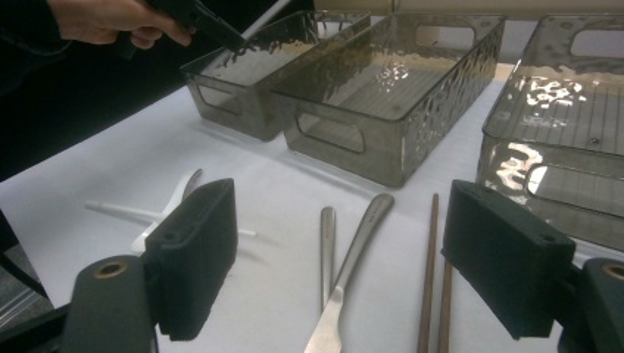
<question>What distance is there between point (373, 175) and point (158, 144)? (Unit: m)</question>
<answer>About 0.308 m, straight-line.</answer>
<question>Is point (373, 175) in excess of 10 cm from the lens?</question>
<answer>Yes.</answer>
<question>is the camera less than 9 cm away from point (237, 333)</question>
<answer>No.</answer>
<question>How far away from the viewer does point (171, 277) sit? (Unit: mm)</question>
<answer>Roughly 64 mm.</answer>
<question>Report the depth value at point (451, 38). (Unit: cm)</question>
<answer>44.2 cm from the camera.</answer>
